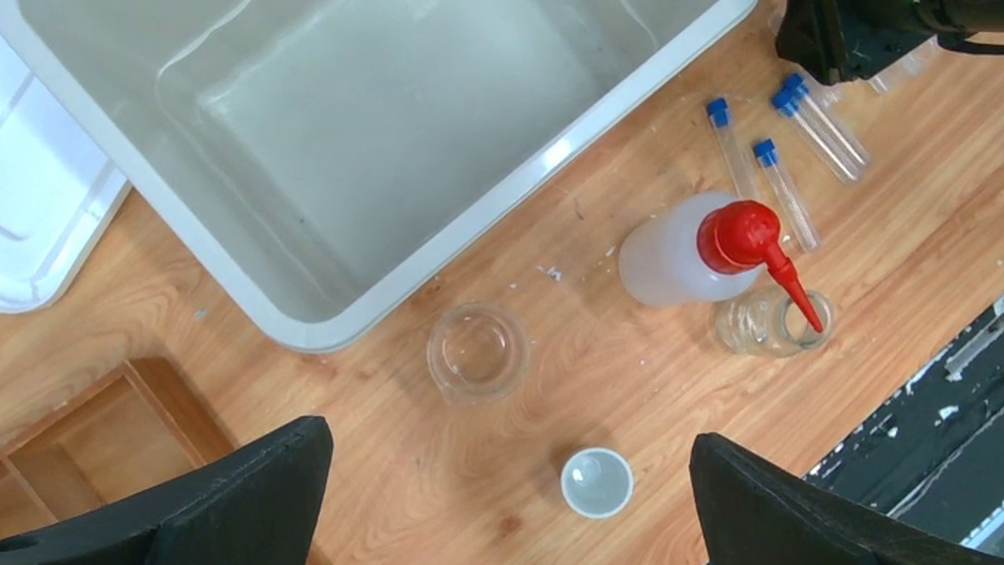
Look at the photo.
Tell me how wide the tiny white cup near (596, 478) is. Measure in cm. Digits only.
4.5
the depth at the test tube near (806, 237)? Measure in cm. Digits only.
43.8
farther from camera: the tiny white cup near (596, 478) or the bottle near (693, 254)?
tiny white cup
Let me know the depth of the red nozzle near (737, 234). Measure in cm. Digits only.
28.7
